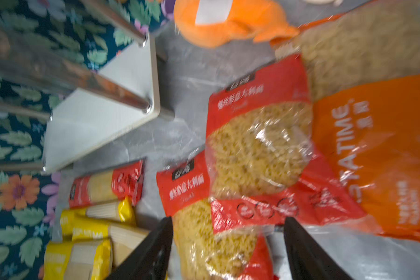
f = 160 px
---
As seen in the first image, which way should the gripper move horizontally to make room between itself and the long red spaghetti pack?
left

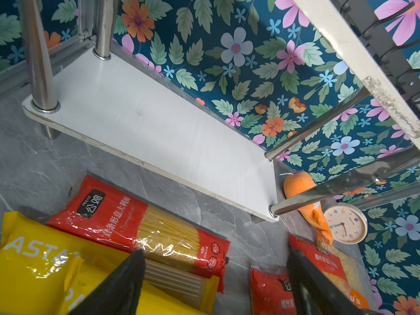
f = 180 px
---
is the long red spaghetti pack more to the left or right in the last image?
left

